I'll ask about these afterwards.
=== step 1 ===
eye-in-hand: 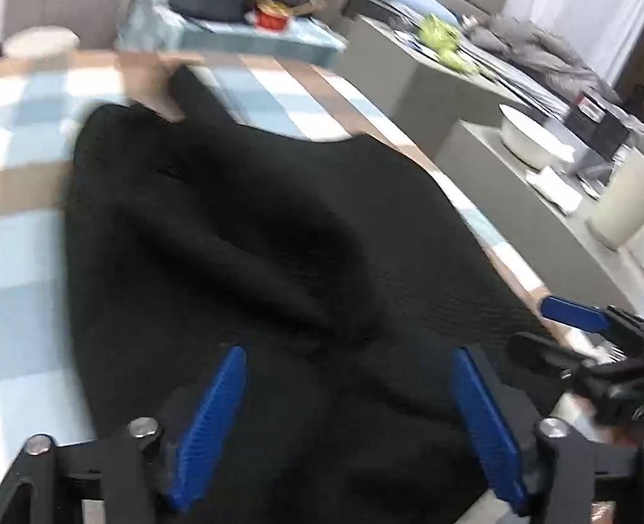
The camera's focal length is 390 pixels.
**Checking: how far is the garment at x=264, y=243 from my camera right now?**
Around 250 mm

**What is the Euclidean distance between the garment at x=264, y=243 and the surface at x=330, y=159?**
Around 150 mm

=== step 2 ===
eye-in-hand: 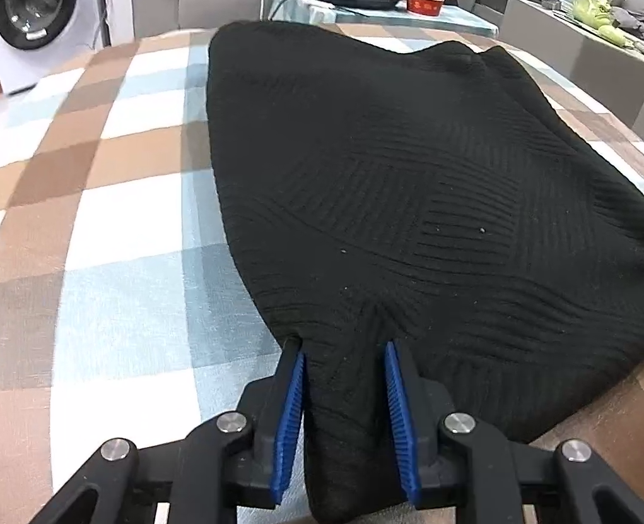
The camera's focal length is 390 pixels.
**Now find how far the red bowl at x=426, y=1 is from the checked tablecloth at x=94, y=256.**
Around 1110 mm

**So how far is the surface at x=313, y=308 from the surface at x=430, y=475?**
Around 78 mm

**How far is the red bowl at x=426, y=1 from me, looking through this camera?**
Around 896 mm

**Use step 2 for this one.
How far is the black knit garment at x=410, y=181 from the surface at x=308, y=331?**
Around 94 mm

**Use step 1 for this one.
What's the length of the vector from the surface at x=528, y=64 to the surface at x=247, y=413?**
Around 2845 mm

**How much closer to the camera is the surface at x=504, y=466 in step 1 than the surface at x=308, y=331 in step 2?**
61 mm

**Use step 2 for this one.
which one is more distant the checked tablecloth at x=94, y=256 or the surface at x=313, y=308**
The checked tablecloth at x=94, y=256

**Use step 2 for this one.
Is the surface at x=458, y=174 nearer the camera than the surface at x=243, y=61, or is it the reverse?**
The surface at x=458, y=174

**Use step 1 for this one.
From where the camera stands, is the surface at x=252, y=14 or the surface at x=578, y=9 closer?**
The surface at x=252, y=14

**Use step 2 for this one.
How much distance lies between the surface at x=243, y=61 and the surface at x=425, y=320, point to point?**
Around 232 mm

